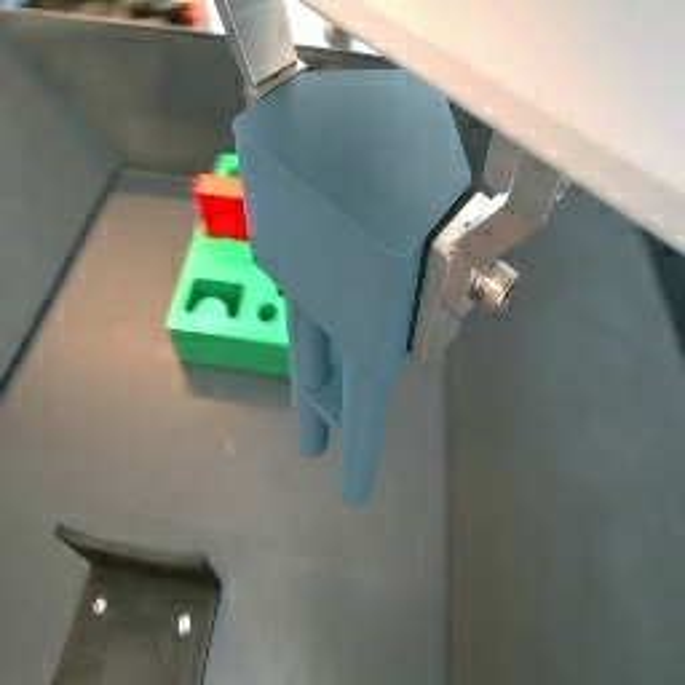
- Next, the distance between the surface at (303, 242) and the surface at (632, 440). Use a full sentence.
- Going straight from the surface at (303, 242) to the surface at (632, 440) covers 0.309 m.
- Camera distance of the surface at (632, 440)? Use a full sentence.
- From the viewpoint of this photo, the surface at (632, 440) is 0.313 m away.
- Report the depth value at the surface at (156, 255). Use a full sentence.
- The image puts the surface at (156, 255) at a depth of 0.556 m.
